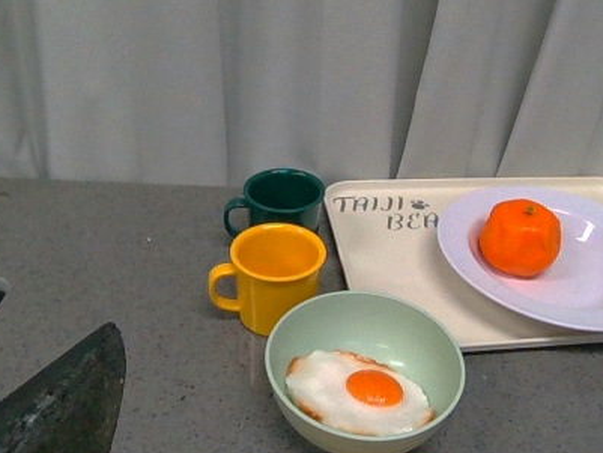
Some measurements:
**How far does pixel 12,32 lie from the point of view of this shot?**
Pixel 12,32 sits about 0.624 m away.

**How far does pixel 378,318 lie from the point of view of this shot?**
Pixel 378,318 sits about 0.458 m away.

**How far does pixel 112,306 lie from the point of view of this shot?**
Pixel 112,306 sits about 0.523 m away.

**How far does pixel 486,42 lie from the point of view of this shot?**
Pixel 486,42 sits about 0.606 m away.

**How far does pixel 442,5 lie from the point of view of this shot?**
Pixel 442,5 sits about 0.576 m away.

**How far does pixel 151,360 lie from the point of view of this shot?**
Pixel 151,360 sits about 0.469 m away.

